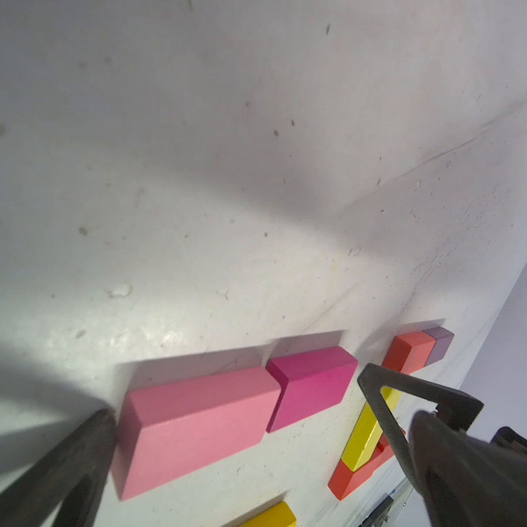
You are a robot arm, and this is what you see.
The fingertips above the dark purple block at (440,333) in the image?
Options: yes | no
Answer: no
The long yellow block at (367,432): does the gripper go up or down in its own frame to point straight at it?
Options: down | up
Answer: down
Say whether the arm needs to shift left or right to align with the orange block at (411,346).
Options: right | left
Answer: right
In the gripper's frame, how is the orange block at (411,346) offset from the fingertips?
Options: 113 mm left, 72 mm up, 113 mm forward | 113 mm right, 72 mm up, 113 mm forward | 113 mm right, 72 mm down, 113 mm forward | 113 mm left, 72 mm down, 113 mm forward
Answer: 113 mm right, 72 mm down, 113 mm forward
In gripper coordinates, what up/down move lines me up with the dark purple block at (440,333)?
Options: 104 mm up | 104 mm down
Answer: 104 mm down
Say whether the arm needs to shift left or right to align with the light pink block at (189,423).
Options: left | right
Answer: left
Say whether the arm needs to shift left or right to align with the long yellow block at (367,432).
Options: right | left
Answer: right
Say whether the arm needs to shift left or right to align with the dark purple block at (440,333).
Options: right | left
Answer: right
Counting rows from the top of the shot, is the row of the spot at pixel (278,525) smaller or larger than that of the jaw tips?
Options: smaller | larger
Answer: larger
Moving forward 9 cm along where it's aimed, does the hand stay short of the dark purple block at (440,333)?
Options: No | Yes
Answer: Yes
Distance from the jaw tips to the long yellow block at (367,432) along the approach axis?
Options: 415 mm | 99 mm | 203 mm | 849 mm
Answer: 99 mm
